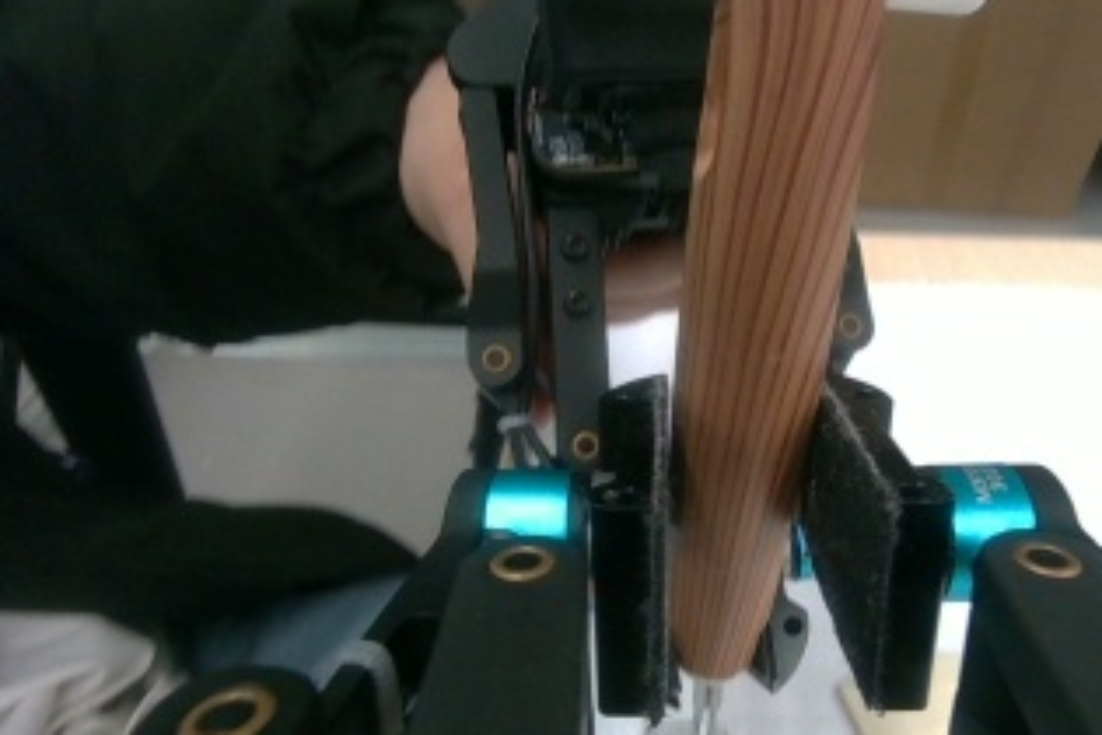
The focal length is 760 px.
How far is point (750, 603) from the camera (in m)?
0.100
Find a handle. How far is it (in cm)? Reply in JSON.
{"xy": [774, 204], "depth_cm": 7.1}
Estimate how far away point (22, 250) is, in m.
0.268
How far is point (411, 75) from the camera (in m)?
0.232
